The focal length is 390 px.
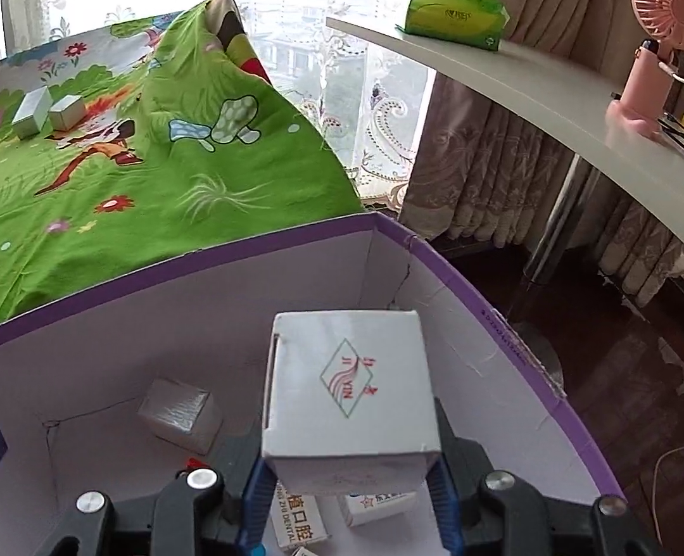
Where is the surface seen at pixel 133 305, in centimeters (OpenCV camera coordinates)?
(-12.7, 1.5, 21.3)

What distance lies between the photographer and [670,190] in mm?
172

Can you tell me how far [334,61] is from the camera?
675mm

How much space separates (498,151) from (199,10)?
78.2cm

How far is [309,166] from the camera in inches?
11.75

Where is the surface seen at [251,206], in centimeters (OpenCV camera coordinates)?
(-6.5, -5.2, 27.5)

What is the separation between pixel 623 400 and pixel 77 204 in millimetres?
1396

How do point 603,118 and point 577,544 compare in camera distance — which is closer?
point 577,544

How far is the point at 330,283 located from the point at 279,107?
16.7 centimetres

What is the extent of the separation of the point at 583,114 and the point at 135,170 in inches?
15.50

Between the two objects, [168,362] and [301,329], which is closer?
[301,329]

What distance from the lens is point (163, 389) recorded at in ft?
0.765

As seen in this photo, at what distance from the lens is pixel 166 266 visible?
21.2 cm

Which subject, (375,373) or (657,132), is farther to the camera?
(657,132)

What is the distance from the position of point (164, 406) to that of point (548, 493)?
0.239 m

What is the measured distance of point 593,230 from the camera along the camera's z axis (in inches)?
45.38

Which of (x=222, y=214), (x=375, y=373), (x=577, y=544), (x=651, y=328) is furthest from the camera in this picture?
(x=651, y=328)

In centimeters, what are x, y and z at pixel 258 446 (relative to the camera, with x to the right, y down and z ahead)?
(-2.1, 4.2, 9.1)

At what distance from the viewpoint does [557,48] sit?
0.731m

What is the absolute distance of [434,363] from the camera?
25.8 cm

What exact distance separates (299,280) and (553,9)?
0.871 m

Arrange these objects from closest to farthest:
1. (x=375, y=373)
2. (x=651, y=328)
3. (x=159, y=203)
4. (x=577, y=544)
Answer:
(x=577, y=544) → (x=375, y=373) → (x=159, y=203) → (x=651, y=328)

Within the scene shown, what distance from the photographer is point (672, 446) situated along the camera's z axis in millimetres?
833
